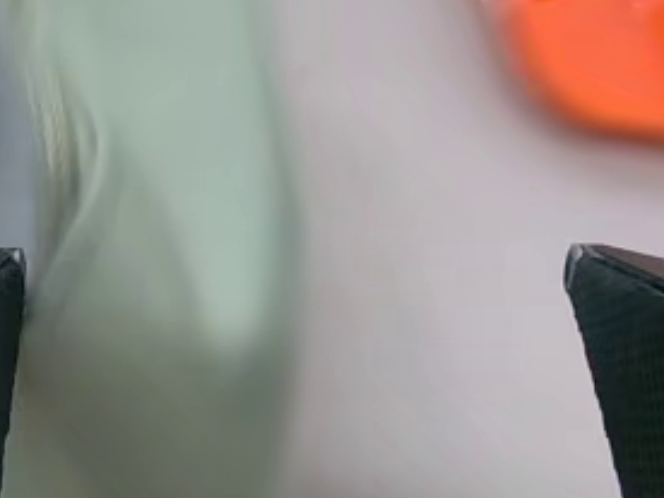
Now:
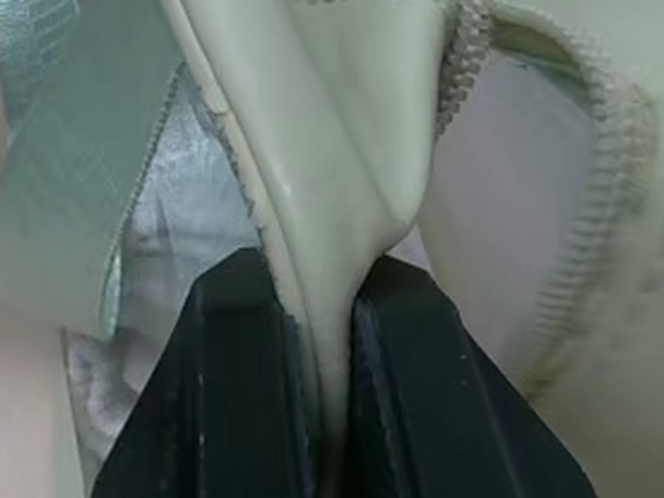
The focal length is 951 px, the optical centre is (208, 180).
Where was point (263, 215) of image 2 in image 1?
moved
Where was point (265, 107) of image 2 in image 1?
moved
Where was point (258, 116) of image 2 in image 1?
moved
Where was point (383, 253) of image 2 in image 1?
on the gripper
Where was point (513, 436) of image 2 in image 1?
on the gripper
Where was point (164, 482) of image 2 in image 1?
on the gripper
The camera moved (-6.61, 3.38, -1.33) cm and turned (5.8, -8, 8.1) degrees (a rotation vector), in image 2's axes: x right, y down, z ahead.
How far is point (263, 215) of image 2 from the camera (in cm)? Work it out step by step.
Same point in image 1: it moved, so can't triangulate
Depth by eye ≈ 7.9 cm
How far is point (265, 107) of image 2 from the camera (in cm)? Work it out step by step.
Same point in image 1: it moved, so can't triangulate
Depth by eye ≈ 8.2 cm
